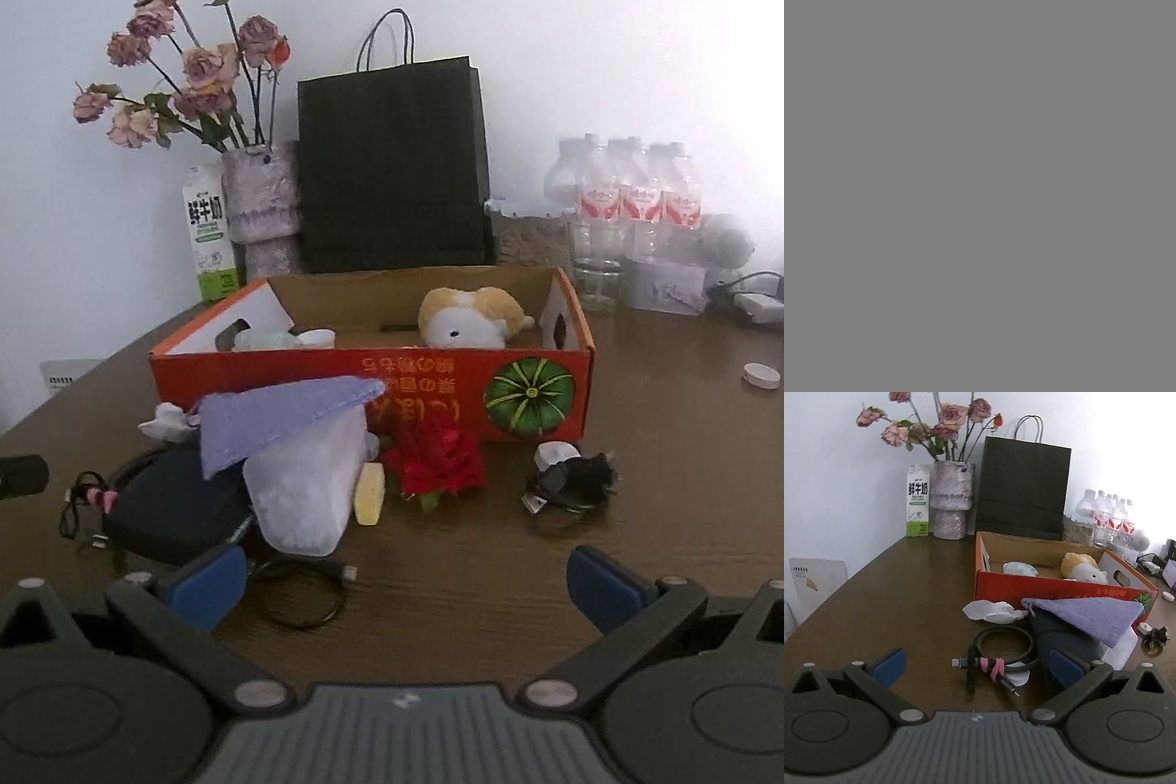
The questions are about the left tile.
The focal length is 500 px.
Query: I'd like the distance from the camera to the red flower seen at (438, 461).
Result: roughly 28.1 centimeters
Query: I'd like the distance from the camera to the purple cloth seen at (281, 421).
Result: roughly 24.0 centimeters
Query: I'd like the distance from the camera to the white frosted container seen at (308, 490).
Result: roughly 23.5 centimeters
